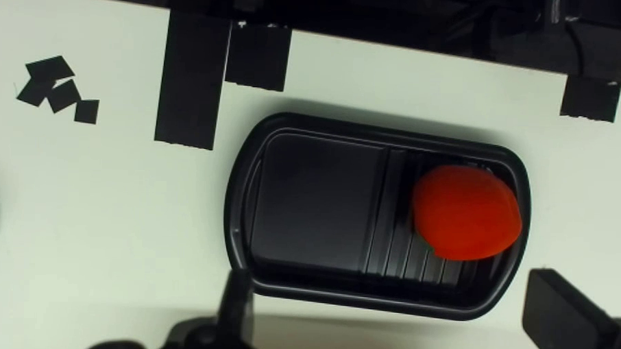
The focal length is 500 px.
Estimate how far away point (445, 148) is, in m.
0.417
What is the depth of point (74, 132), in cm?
42.9
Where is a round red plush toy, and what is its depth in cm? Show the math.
Pixel: (465, 206)
Edges: (413, 212), (519, 212)
Size in pixels = 519 - 413 = 106 px
True size ~ 7.9 cm
Depth = focal length * true size / size in pixels = 500 * 7.9 / 106 = 37.3 cm
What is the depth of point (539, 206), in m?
0.461
